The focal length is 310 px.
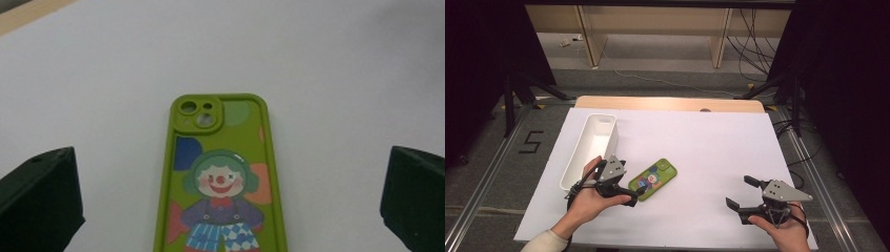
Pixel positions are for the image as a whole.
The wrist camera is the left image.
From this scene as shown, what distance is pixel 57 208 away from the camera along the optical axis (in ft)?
0.237

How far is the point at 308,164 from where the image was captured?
23.0cm

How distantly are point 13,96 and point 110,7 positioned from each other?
17.1 centimetres

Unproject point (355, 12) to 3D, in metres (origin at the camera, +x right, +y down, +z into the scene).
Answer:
(0.156, -0.134, 0.377)

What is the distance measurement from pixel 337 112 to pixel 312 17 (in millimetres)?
154

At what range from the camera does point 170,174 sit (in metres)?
0.207

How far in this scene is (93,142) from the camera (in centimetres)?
24.0

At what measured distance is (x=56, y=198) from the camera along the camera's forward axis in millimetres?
72

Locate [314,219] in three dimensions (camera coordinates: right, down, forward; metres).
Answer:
(0.059, 0.060, 0.201)

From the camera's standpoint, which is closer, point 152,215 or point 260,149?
point 152,215

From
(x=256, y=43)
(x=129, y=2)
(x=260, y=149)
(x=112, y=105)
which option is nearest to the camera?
(x=260, y=149)

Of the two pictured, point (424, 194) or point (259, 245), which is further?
point (259, 245)

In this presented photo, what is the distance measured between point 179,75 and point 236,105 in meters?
0.078

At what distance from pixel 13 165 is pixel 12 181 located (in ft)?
0.629

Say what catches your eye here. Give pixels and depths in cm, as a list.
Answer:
- phone (222, 198): 19.6 cm

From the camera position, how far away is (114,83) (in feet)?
0.945

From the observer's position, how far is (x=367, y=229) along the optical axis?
0.197 metres

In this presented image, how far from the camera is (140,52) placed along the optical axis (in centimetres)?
32.2
